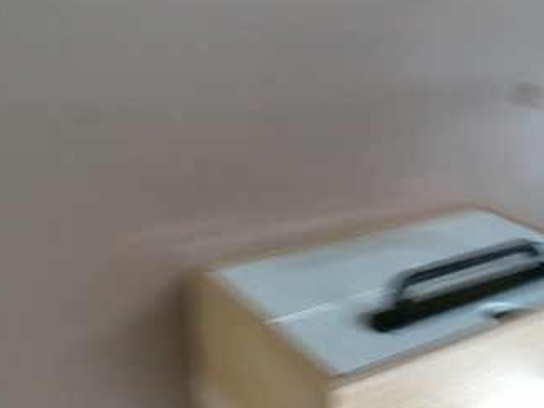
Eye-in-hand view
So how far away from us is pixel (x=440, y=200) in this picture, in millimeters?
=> about 690 millimeters
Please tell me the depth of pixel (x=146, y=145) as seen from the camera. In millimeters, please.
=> about 500 millimeters
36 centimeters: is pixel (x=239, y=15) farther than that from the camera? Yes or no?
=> yes
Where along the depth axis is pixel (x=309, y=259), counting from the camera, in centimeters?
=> about 57.6 centimeters
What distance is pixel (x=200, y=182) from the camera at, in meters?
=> about 0.532 meters
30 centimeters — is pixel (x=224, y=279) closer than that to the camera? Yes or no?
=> no
